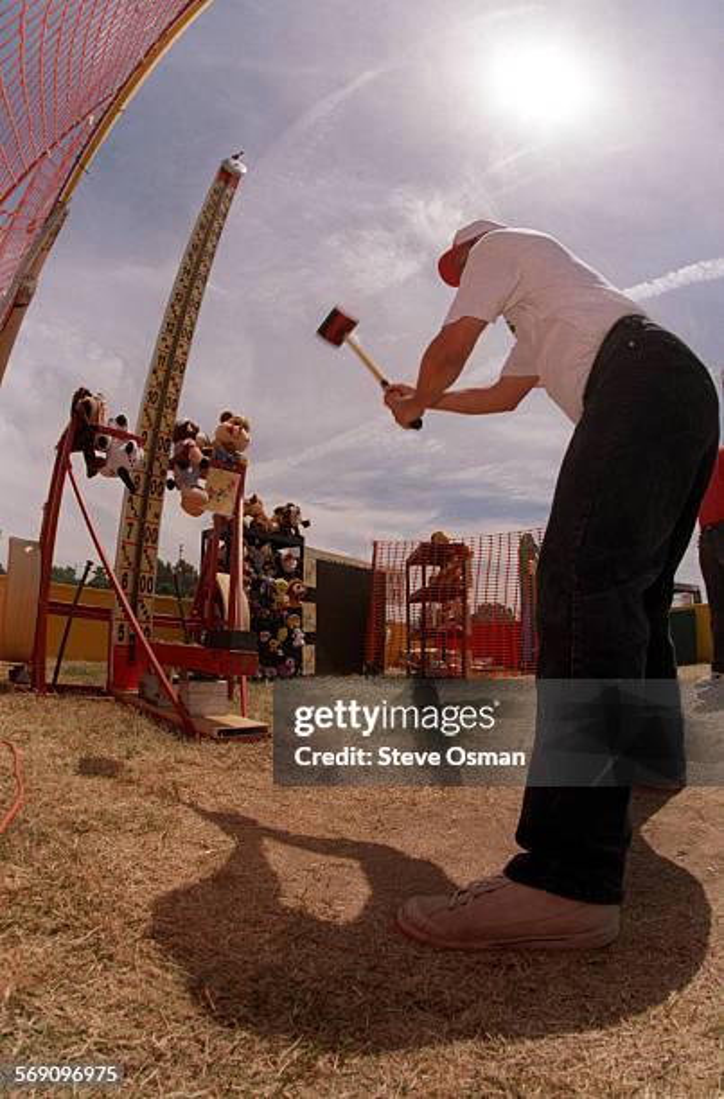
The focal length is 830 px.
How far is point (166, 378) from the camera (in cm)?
483.9
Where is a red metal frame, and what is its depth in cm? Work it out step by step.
Pixel: (150, 650)
Endpoints: (49, 489), (247, 712)
Span in pixels = √((247 - 49)² + (712 - 489)²) = 298 px
Actual span ≈ 135.8 cm
Distance = focal length × actual span / span in pixels = 830 × 135.8 / 298 = 378.2 cm
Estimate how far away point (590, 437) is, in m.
1.847
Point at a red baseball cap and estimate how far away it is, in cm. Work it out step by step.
Pixel: (462, 239)
Endpoints: (441, 277), (484, 221)
Span in pixels = √((484 - 441)² + (277 - 221)²) = 71 px
Actual span ≈ 20.7 cm
Distance = focal length × actual span / span in pixels = 830 × 20.7 / 71 = 242.0 cm
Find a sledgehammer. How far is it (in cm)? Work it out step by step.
Pixel: (344, 334)
Endpoints: (327, 316), (421, 426)
Span in pixels = √((421 - 327)² + (426 - 316)²) = 145 px
Actual span ≈ 63.4 cm
Distance = focal length × actual span / span in pixels = 830 × 63.4 / 145 = 362.9 cm
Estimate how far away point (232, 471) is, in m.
4.387
